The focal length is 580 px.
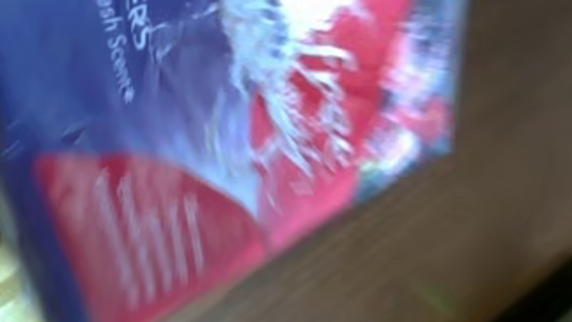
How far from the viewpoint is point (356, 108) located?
13.6cm

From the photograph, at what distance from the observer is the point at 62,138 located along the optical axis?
3.67 inches

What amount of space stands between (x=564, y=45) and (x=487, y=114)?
58 millimetres

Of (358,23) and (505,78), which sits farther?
(505,78)

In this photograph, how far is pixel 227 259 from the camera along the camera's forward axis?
0.132m

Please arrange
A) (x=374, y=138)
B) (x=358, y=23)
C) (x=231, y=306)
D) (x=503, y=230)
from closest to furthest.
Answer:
(x=358, y=23) → (x=374, y=138) → (x=231, y=306) → (x=503, y=230)

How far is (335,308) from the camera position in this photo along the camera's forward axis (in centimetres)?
28.6

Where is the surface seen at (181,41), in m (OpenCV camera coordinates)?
(-0.018, -0.020, 0.097)

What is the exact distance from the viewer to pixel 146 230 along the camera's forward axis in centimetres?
11.2

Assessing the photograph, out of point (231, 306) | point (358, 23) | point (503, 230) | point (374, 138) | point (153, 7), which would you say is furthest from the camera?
point (503, 230)

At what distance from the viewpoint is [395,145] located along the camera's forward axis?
6.05 inches

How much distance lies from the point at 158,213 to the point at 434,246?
0.235 meters

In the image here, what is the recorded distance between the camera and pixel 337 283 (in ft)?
0.908

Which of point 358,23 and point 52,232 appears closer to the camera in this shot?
point 52,232

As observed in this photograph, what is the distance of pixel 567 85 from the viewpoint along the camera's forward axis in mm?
328

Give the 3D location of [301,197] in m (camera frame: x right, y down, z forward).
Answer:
(0.003, 0.009, 0.137)

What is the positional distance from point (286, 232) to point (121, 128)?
56mm

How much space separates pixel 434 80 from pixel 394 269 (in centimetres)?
17.1

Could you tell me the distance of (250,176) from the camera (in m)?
0.122

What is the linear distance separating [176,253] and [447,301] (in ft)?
0.908

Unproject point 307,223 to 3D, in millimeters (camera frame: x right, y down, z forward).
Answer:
(5, 16, 145)

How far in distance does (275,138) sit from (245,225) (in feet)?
0.071

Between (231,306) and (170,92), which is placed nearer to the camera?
(170,92)
